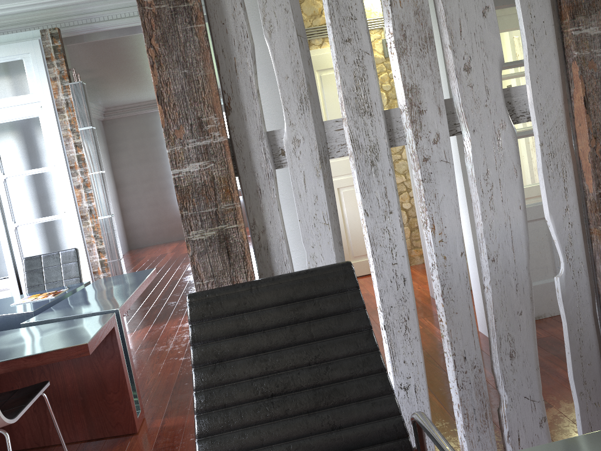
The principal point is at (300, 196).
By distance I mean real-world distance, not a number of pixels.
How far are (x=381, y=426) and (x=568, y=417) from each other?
1.44 metres

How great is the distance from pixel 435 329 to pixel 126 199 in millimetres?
8883

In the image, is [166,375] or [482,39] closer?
[482,39]

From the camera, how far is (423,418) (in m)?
1.18

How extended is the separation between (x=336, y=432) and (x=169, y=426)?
6.28ft

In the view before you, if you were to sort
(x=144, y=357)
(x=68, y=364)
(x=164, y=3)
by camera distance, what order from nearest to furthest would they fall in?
(x=164, y=3) < (x=68, y=364) < (x=144, y=357)

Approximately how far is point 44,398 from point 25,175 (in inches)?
118

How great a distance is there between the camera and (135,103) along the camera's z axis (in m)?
10.8

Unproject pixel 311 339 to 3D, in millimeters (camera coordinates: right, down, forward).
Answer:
(28, 347, 1265)

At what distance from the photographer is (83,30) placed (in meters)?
4.78

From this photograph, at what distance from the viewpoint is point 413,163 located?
5.37ft

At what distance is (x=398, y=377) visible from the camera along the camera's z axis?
166cm

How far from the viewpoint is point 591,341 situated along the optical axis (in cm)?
172

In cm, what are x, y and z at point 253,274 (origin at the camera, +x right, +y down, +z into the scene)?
(-14, 23, 155)

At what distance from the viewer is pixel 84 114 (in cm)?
452

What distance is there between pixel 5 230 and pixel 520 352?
4.38 m

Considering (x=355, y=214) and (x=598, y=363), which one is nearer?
(x=598, y=363)

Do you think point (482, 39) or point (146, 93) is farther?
point (146, 93)

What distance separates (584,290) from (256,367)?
114 centimetres

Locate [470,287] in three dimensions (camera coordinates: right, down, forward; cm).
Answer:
(136, 73, 416)

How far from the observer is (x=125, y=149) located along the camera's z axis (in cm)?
1097

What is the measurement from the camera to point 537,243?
3304mm

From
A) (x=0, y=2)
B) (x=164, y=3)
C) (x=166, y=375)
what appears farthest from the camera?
(x=0, y=2)
